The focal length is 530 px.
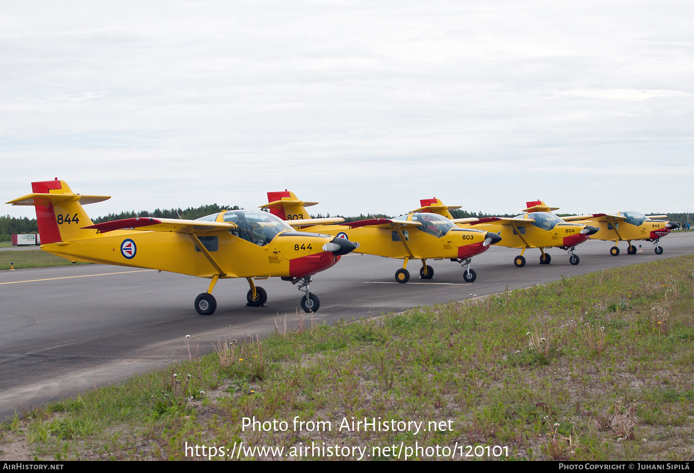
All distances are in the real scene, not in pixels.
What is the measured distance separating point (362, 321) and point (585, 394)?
5364 mm

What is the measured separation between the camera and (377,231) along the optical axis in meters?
20.2

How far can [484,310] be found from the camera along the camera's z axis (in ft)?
35.3

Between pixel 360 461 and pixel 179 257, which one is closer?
pixel 360 461

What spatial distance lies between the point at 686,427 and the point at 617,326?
431 cm

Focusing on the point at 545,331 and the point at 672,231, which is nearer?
the point at 545,331

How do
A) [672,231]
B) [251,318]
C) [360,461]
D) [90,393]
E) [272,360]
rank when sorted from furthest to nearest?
1. [672,231]
2. [251,318]
3. [272,360]
4. [90,393]
5. [360,461]

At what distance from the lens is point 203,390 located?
6.24 m

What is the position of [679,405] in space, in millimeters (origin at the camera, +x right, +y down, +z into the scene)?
(3282, 1672, 5238)

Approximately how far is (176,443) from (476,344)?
477 cm

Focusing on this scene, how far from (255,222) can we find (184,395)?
7857 millimetres

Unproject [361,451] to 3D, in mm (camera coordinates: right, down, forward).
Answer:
(123, 1807, 4465)

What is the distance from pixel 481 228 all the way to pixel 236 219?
1815 cm

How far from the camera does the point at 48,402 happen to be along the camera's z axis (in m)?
6.15

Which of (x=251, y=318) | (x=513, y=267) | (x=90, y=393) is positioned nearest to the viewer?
(x=90, y=393)

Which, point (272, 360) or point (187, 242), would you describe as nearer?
point (272, 360)

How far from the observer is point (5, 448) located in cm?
471

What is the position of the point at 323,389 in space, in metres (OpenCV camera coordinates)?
(-0.27, 1.77, 6.12)

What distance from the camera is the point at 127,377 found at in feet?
24.1

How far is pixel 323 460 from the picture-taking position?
14.1 ft

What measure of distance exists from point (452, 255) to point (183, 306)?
9.42 metres

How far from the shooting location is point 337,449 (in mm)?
4480

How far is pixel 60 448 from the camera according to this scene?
466 cm
